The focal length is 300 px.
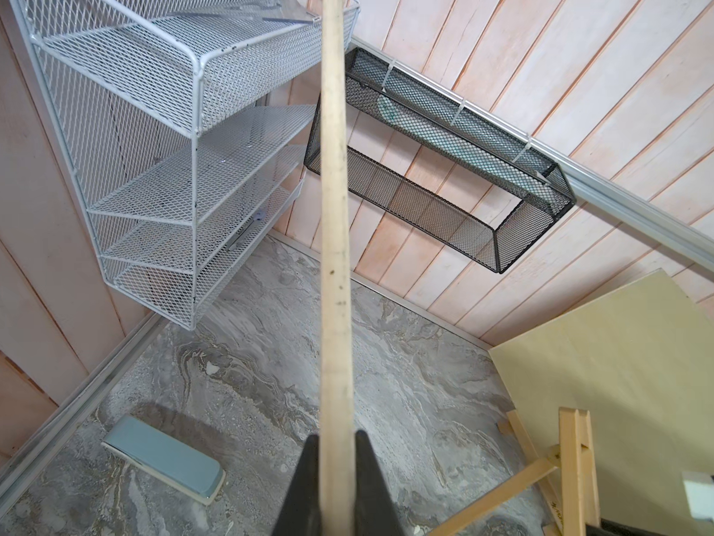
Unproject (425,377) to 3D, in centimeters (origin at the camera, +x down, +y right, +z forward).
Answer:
(20.2, 13.2, 59.5)

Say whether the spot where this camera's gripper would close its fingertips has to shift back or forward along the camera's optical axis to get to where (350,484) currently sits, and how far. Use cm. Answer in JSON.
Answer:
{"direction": "back", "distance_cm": 2.7}

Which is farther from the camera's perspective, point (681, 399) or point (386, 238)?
point (386, 238)

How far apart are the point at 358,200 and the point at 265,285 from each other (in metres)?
0.24

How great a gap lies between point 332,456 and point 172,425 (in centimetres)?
45.1

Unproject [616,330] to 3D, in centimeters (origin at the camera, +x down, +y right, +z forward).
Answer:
(9.3, 40.7, 49.5)

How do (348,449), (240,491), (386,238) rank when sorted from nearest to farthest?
(348,449) < (240,491) < (386,238)

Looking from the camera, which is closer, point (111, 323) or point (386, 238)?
point (111, 323)

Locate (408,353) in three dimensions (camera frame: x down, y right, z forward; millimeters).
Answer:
(164, 103, 614)

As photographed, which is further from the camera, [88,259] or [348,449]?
[88,259]

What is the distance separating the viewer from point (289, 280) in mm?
619

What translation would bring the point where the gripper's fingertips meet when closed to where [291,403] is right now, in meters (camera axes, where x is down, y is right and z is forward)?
(0.152, -0.102, 0.382)

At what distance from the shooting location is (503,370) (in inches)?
23.41

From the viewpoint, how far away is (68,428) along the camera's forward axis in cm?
35.9

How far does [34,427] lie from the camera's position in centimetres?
35.3

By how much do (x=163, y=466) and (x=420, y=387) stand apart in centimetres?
42.3

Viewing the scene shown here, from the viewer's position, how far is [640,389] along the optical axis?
0.46 m

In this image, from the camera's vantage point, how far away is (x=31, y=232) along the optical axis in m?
0.27

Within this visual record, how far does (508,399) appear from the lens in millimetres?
633

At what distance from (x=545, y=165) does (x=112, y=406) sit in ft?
2.19

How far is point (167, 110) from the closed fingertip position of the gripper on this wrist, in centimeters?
20.7

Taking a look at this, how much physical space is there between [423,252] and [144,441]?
540 millimetres

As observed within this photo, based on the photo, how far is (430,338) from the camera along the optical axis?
657 mm

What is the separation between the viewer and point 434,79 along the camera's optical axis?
1.441 feet

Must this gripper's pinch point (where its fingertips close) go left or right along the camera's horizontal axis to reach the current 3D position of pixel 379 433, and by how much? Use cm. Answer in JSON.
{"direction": "right", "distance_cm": 4.2}

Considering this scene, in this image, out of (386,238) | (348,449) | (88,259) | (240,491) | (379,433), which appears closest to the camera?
(348,449)

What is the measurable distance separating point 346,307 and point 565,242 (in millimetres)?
607
